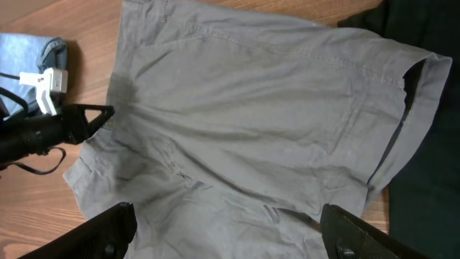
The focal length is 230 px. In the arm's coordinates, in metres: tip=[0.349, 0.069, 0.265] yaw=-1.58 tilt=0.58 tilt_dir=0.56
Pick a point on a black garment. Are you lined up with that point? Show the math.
Black garment: pixel (419, 22)
Spot straight below the gripper: (288, 161)
Offset right in the image ≈ 0.160 m
Offset up in the image ≈ 0.177 m
Image right, in the arm's axes = (cos(yaw), sin(yaw)) = (cos(-1.58), sin(-1.58)) = (-0.009, -1.000)
Image up, in the arm's axes = (-sin(yaw), cos(yaw)) = (1.000, -0.009)
Move = offset right × image right + offset up × image up = 0.160 × (-0.009, -1.000) + 0.177 × (1.000, -0.009) = (0.176, -0.162) m
New position = tip + move = (0.349, 0.069) + (0.176, -0.162) = (0.525, -0.093) m
Distance to move = √(0.176² + (-0.162)²) = 0.239 m
Lined up (within 0.02 m)? 0.239 ≥ 0.02, so no
